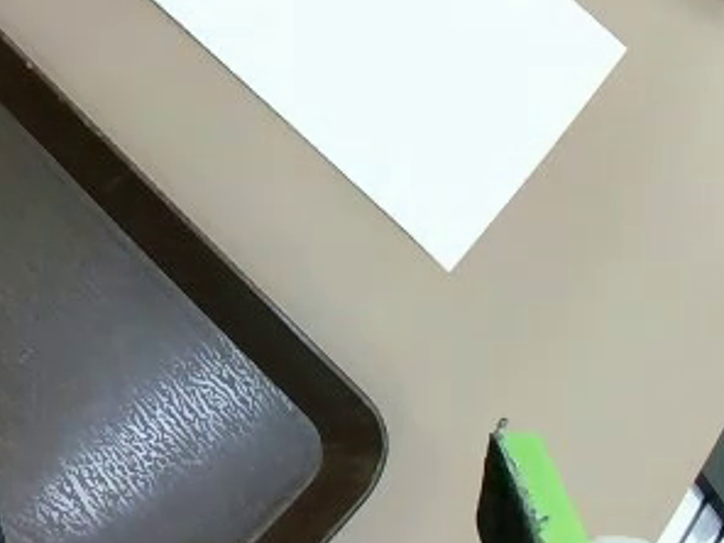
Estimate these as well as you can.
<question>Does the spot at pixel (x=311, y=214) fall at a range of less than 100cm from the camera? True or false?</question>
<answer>true</answer>
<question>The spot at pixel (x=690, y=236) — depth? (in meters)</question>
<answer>That's 0.523m.</answer>
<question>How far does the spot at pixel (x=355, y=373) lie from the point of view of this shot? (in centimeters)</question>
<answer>42.9cm or so.</answer>
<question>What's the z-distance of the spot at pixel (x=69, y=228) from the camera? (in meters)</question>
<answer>About 0.401m.</answer>
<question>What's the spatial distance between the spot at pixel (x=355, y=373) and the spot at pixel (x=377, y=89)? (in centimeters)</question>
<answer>It's about 15.8cm.</answer>
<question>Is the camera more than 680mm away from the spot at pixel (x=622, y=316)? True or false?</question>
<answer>false</answer>
